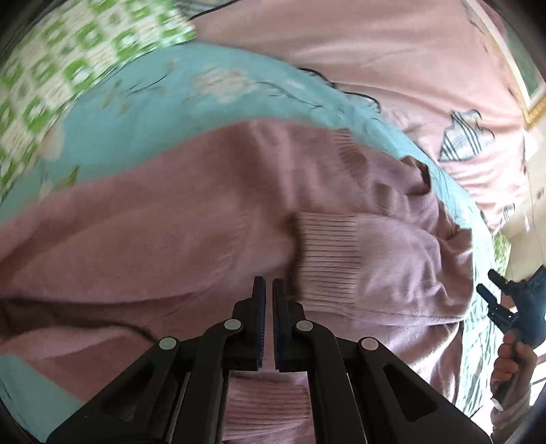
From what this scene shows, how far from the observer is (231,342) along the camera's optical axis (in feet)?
0.23

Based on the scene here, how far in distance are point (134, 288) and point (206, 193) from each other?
93mm

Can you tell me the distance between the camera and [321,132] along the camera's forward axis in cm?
22.3

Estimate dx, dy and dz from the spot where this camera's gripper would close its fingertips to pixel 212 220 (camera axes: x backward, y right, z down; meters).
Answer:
(-0.023, -0.042, -0.041)

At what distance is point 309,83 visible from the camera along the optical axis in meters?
0.27

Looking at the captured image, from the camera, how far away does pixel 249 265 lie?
153mm

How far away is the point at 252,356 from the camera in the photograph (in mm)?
65

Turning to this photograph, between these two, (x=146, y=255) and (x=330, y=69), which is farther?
(x=330, y=69)

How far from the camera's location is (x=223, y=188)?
17.5 centimetres

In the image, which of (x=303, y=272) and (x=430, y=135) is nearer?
(x=303, y=272)

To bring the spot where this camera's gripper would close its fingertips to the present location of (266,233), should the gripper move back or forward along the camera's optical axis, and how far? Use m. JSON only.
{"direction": "forward", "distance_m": 0.036}

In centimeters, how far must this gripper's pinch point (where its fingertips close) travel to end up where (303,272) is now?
3.9

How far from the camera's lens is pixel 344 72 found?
10.25 inches

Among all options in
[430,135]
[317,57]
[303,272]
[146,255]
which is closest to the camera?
[146,255]

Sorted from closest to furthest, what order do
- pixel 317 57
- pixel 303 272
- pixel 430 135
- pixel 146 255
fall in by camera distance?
pixel 146 255, pixel 303 272, pixel 317 57, pixel 430 135

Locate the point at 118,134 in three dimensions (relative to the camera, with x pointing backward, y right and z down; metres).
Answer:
(-0.161, -0.158, -0.099)

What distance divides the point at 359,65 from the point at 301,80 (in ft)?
0.34

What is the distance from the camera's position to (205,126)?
0.20 meters

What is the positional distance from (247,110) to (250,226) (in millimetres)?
144

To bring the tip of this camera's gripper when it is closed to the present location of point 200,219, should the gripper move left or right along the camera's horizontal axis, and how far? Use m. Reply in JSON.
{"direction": "left", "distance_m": 0.051}

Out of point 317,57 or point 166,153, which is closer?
point 166,153

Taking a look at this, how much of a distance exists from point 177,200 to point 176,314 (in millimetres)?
84

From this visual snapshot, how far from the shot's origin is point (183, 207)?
0.15m

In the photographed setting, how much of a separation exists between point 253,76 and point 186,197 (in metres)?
0.20

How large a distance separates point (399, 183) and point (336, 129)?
11.5 centimetres

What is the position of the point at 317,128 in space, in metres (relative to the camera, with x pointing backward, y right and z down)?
(-0.224, 0.056, -0.118)

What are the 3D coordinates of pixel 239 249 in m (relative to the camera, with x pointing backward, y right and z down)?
(-0.150, -0.022, 0.014)
